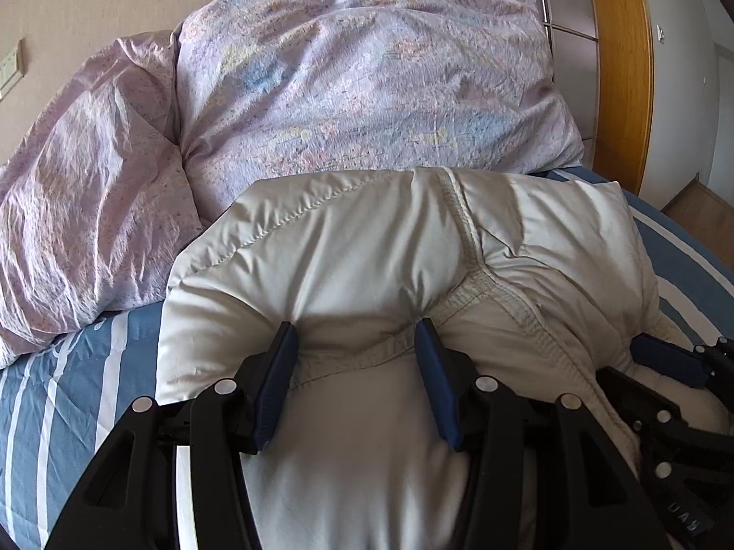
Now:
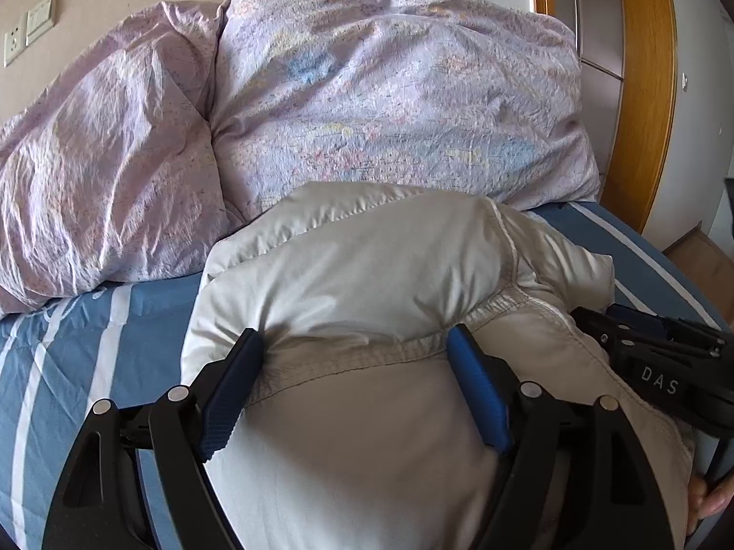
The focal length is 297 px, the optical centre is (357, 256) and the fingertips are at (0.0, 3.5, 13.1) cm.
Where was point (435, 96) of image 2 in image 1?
[390, 83]
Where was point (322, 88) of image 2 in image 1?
[279, 95]
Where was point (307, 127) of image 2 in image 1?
[267, 136]
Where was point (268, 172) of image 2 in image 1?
[237, 185]
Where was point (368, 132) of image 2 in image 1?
[326, 131]
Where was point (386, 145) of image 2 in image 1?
[347, 141]
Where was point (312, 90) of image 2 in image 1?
[270, 98]
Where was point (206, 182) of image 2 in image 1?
[181, 204]
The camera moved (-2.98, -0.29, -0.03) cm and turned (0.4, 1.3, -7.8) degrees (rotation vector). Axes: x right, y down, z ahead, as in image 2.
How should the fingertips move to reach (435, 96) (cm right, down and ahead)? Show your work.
Same point in image 1: (390, 83)
Lens distortion: too large to triangulate
Estimated depth ≈ 27.0 cm
Right of the camera ≈ 8.2 cm
Down from the camera ≈ -16.7 cm
From the fingertips = (right, down, depth) - fingertips = (8.2, -16.7, 27.0) - (0.0, 3.5, 13.1) = (8.2, -20.2, 13.9) cm
Between the fingers? no
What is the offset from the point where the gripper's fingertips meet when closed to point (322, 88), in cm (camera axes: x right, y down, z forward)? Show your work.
Same point in image 1: (279, 95)
Lens distortion: too large to triangulate
Estimated depth ≈ 28.5 cm
Right of the camera ≈ -3.8 cm
Down from the camera ≈ -18.3 cm
From the fingertips = (right, down, depth) - fingertips = (-3.8, -18.3, 28.5) - (0.0, 3.5, 13.1) = (-3.8, -21.8, 15.4) cm
Between the fingers? no
